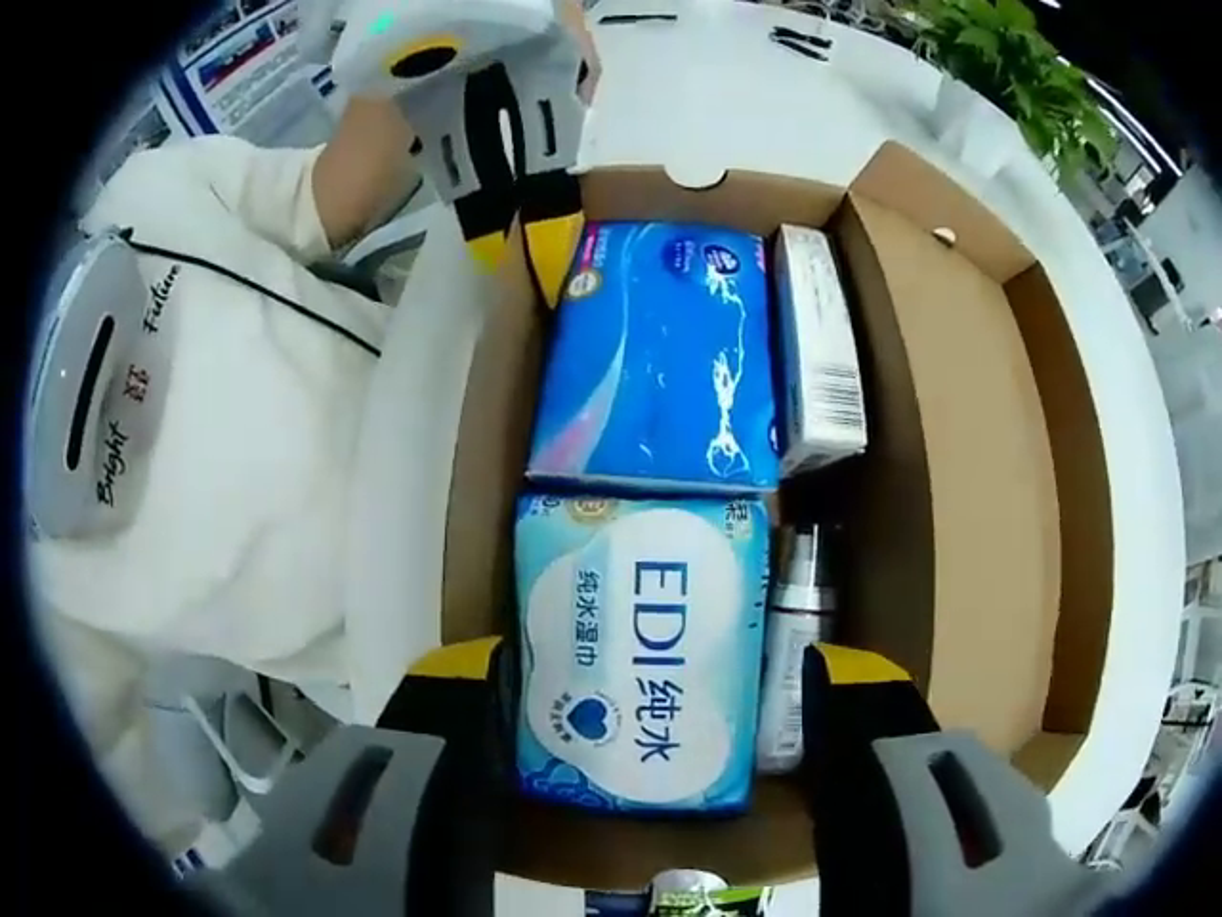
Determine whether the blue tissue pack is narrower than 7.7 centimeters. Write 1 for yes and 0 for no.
0
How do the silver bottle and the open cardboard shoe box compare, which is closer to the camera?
open cardboard shoe box
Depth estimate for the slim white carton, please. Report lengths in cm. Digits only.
15.2
